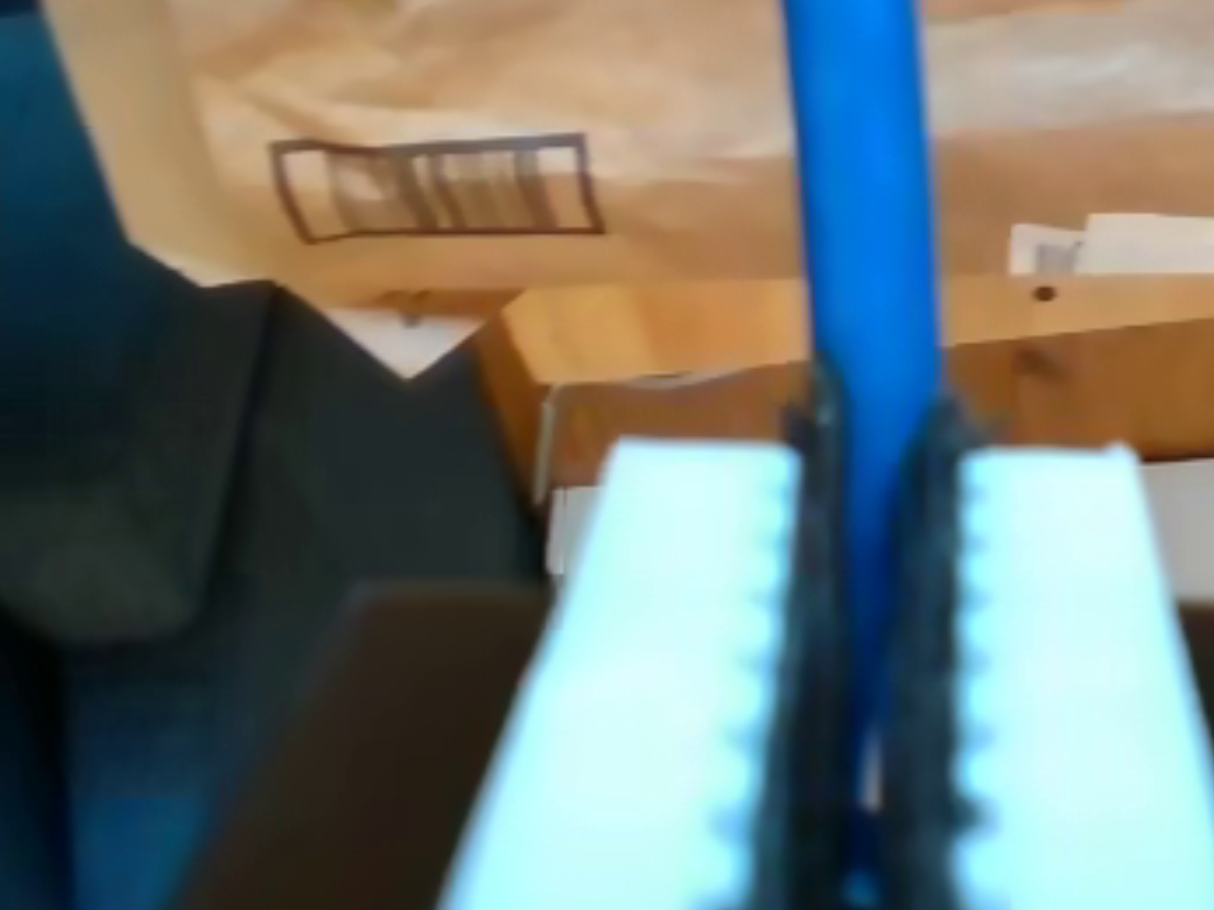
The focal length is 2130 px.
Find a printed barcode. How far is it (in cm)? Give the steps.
Pixel: (453, 187)
Opposite edges: (279, 193), (593, 184)
Apparent size = √((593 − 279)² + (193 − 184)²) = 314 px
Actual size ≈ 7.5 cm
Distance from the camera = focal length × actual size / apparent size = 2130 × 7.5 / 314 = 50.9 cm
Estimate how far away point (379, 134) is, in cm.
49.7
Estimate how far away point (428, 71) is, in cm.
48.8
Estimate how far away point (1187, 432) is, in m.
2.174
